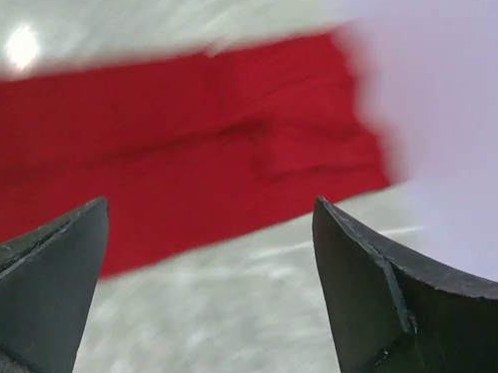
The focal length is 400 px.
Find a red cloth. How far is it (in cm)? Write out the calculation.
Location: (206, 148)
Opposite edges: (127, 65), (151, 262)
Size in the image = sqrt((151 - 127)^2 + (262 - 65)^2) = 198 px
Real size: about 23.7 cm
Depth = focal length * real size / size in the image = 400 * 23.7 / 198 = 47.9 cm
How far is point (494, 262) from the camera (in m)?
0.552
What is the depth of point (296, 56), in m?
0.611
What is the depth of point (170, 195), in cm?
46.6
